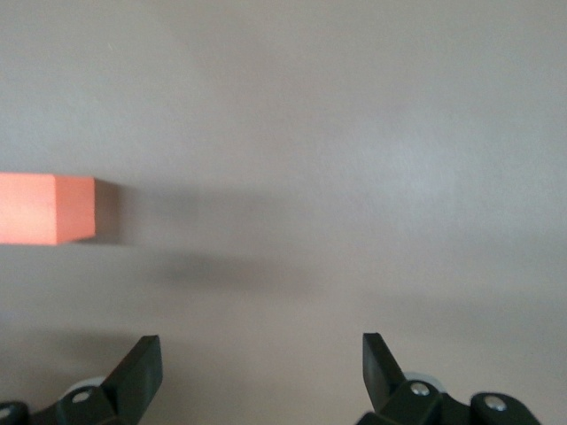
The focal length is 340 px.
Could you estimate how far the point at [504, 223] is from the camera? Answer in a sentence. The distance between the lens and the point at [504, 223] is 34.2 centimetres.
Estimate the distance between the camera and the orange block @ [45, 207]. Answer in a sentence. Measured from the camera, the orange block @ [45, 207] is 30.0 centimetres away.
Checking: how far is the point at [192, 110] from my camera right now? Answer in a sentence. The estimated depth of the point at [192, 110] from the camera is 34.4 centimetres.
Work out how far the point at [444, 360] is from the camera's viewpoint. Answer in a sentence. The range from the camera to the point at [444, 360] is 35.7 centimetres.
